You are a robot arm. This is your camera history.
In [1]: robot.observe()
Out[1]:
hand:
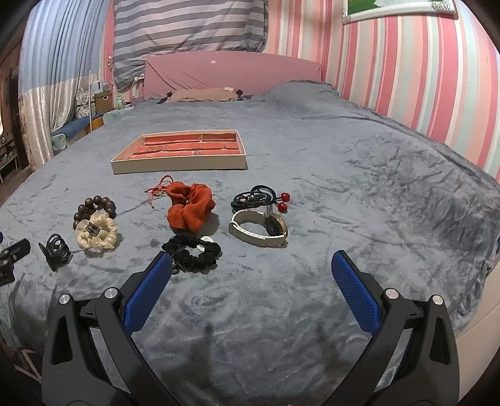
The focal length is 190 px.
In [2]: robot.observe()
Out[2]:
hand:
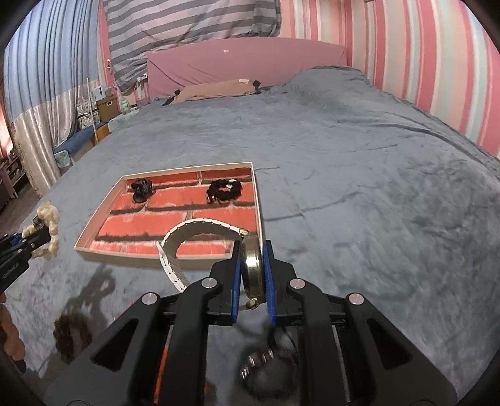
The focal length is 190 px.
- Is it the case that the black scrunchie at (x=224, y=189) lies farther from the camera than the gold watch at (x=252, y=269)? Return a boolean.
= True
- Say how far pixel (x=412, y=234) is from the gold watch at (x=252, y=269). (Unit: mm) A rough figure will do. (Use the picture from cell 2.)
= 322
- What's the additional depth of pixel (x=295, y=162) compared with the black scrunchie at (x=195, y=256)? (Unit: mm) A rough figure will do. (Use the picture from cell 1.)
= 275
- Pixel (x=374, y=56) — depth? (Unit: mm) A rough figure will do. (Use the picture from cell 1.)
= 965
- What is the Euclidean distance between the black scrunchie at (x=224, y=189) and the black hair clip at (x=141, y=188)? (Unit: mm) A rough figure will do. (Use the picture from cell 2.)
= 183
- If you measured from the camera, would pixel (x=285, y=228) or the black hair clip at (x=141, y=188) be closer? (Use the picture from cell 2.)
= pixel (x=285, y=228)
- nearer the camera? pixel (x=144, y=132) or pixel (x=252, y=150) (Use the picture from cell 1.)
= pixel (x=252, y=150)
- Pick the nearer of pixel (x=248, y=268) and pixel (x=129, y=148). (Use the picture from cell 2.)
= pixel (x=248, y=268)
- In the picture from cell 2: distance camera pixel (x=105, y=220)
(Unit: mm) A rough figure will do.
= 331
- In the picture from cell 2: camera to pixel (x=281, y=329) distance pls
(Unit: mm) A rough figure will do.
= 182
